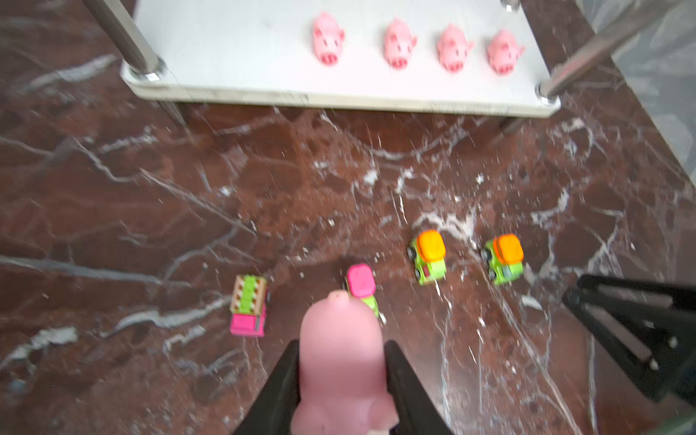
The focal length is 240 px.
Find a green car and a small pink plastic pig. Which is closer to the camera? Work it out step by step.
Green car: at (426, 247), depth ≈ 25.9 cm
Small pink plastic pig: at (504, 50), depth ≈ 29.6 cm
Comparison: 25.9 < 29.6
Closer: green car
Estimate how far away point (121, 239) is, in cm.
24.5
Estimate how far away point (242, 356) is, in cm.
23.2
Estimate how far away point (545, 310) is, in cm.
29.9
